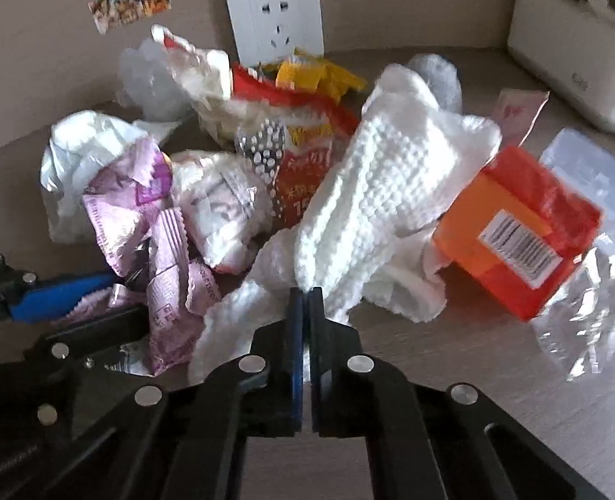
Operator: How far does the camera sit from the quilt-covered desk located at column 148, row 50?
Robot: not in view
